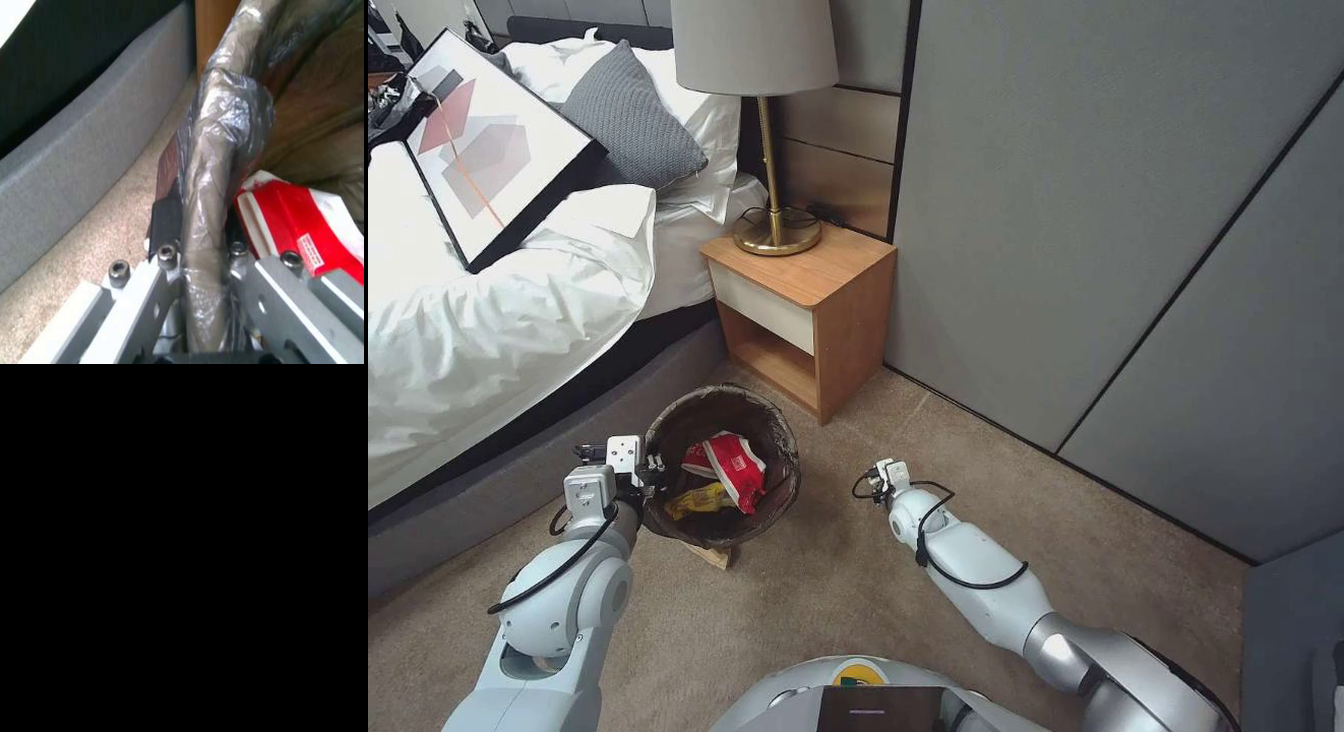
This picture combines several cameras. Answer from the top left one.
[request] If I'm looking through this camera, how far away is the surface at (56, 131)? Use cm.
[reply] Its depth is about 38.4 cm.
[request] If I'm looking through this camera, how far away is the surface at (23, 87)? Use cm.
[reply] Its depth is about 31.7 cm.
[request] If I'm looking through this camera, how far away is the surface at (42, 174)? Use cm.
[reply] Its depth is about 38.6 cm.
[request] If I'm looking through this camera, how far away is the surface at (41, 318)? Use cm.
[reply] Its depth is about 41.3 cm.
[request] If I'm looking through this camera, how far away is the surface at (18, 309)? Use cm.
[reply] Its depth is about 42.0 cm.
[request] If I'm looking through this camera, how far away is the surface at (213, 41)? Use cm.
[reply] Its depth is about 58.7 cm.
